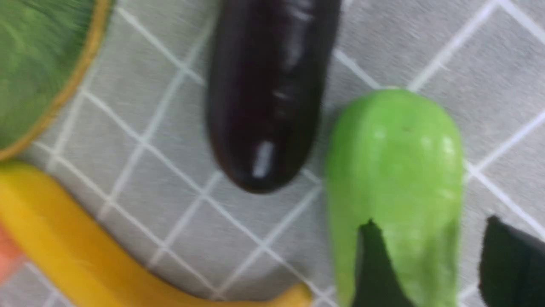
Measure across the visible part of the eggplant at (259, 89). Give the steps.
Real span ≈ 4.0 cm
Endpoints: (208, 79), (321, 101)
Span in the image = sqrt((321 - 208)^2 + (101 - 79)^2) = 115 px
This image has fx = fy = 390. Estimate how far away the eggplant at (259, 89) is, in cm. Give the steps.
Distance = focal length * real span / span in the image = 390 * 4.0 / 115 = 13.6 cm
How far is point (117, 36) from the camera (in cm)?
17.8
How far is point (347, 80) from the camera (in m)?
0.153
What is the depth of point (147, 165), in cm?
20.1
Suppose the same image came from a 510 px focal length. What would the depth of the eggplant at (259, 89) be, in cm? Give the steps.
Distance = focal length * real span / span in the image = 510 * 4.0 / 115 = 17.7 cm
